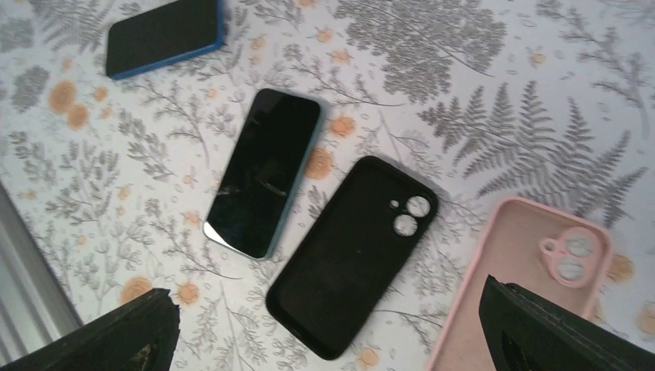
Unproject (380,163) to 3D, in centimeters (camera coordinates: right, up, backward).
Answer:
(4.1, 2.0, -26.7)

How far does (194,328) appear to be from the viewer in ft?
0.951

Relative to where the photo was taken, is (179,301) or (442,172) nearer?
(442,172)

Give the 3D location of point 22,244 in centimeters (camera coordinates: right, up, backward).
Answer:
(-33.6, -6.1, -35.9)

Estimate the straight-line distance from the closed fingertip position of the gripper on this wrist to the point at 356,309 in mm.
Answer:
172

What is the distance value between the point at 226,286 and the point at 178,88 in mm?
209

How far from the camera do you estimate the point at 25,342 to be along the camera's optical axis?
12.98 inches

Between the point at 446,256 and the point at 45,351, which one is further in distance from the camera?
the point at 446,256

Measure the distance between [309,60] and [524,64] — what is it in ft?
0.596

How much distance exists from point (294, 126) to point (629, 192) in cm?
25.2

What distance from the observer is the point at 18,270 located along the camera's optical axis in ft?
1.151

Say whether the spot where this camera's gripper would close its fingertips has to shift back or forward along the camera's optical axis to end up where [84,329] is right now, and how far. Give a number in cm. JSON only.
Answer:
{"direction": "back", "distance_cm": 2.7}

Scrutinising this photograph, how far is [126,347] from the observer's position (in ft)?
0.242

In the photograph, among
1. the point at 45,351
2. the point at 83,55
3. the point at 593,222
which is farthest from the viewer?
the point at 83,55

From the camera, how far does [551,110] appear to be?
24.8cm

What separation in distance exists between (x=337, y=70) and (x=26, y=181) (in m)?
0.376

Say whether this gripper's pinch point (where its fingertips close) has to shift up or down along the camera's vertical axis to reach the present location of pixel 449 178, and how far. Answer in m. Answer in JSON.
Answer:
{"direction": "up", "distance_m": 0.041}

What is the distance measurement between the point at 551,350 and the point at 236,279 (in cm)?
25.7

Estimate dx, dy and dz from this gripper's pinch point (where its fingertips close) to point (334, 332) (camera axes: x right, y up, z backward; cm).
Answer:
(0.2, -7.8, -16.2)

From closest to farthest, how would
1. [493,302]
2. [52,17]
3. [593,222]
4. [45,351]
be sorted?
[45,351], [493,302], [593,222], [52,17]

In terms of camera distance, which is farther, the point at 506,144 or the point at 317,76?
the point at 317,76

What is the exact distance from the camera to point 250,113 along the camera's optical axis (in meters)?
0.304

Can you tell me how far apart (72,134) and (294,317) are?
0.327 meters

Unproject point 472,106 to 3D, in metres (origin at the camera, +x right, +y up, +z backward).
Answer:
(0.115, 0.066, -0.264)

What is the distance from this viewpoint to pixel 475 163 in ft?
0.838

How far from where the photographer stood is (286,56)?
0.317m

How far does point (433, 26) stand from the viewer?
28.5cm
